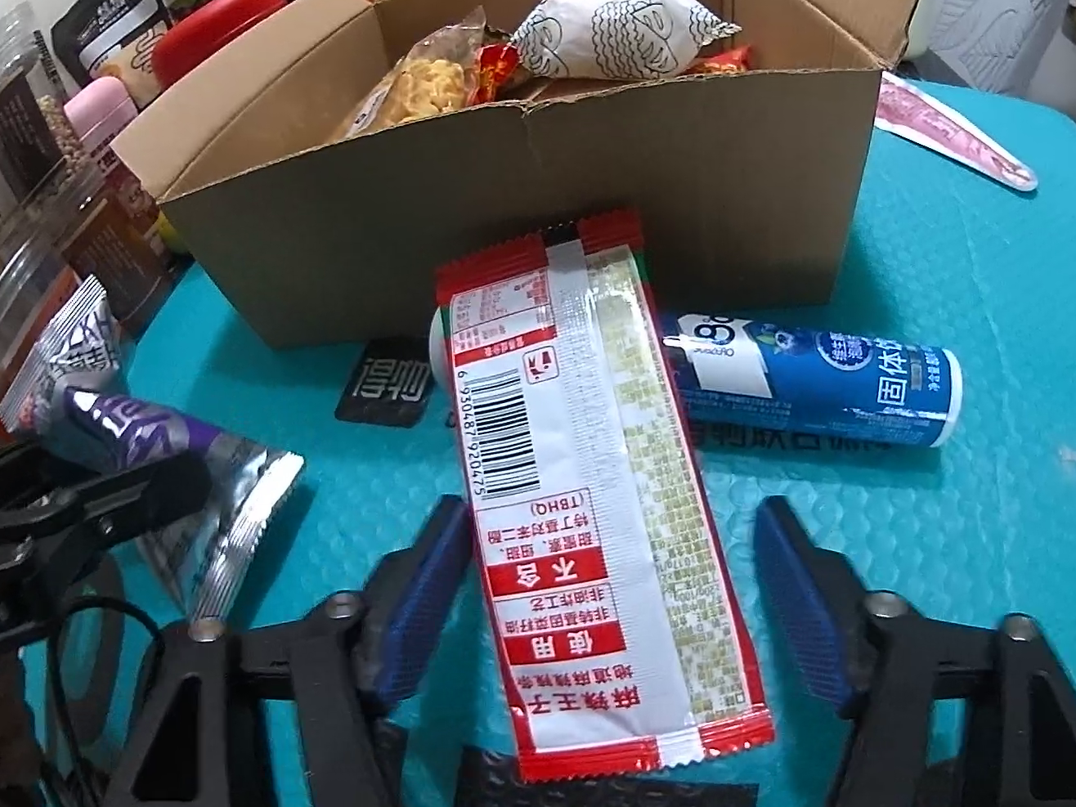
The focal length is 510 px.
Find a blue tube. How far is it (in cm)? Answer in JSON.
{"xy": [830, 391], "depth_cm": 11.6}
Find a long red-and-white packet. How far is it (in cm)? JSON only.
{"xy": [593, 505], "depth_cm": 10.7}
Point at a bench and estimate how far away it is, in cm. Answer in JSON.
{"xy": [1034, 317], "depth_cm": 14.7}
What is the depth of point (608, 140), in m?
0.11
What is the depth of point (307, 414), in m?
0.16
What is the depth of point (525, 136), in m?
0.11
